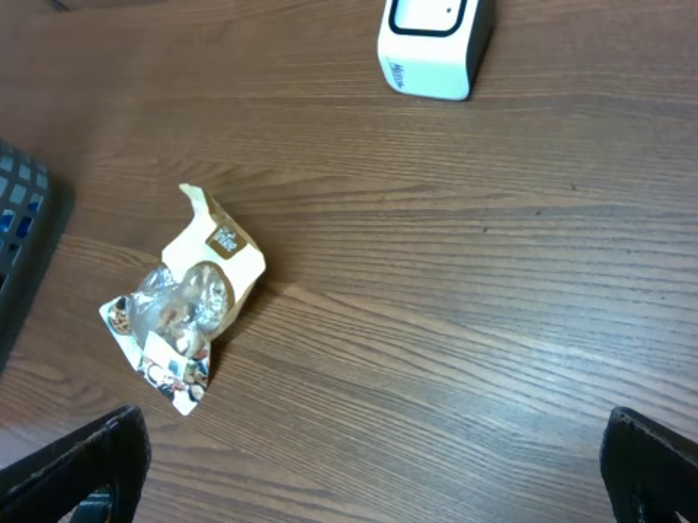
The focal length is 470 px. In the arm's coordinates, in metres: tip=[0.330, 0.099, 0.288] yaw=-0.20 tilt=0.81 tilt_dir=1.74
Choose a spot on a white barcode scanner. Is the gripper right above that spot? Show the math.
White barcode scanner: pixel (436, 31)
Where the gripper would land: (510, 417)
Offset right in the image ~ -0.031 m
Offset up in the image ~ 0.323 m
Image right, in the arm's axes = (cos(yaw), sin(yaw)) = (cos(-0.20), sin(-0.20)) = (0.980, -0.199)
Image up, in the arm's axes = (-sin(yaw), cos(yaw)) = (0.199, 0.980)
Move = offset right * image right + offset up * image up = -0.031 * (0.980, -0.199) + 0.323 * (0.199, 0.980) = (0.034, 0.323) m
Goal = tip + move = (0.330, 0.099) + (0.034, 0.323) = (0.364, 0.422) m
Distance to move = sqrt(0.034**2 + 0.323**2) = 0.325 m
Lined up (within 0.02 m)? 0.325 >= 0.02, so no
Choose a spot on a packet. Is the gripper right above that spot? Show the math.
Packet: pixel (165, 320)
Where the gripper would land: (510, 417)
Offset right in the image ~ -0.321 m
Offset up in the image ~ 0.089 m
Image right, in the arm's axes = (cos(yaw), sin(yaw)) = (cos(-0.20), sin(-0.20)) = (0.980, -0.199)
Image up, in the arm's axes = (-sin(yaw), cos(yaw)) = (0.199, 0.980)
Move = offset right * image right + offset up * image up = -0.321 * (0.980, -0.199) + 0.089 * (0.199, 0.980) = (-0.297, 0.151) m
Goal = tip + move = (0.330, 0.099) + (-0.297, 0.151) = (0.033, 0.250) m
Distance to move = sqrt((-0.297)**2 + 0.151**2) = 0.333 m
Lined up (within 0.02 m)? 0.333 >= 0.02, so no
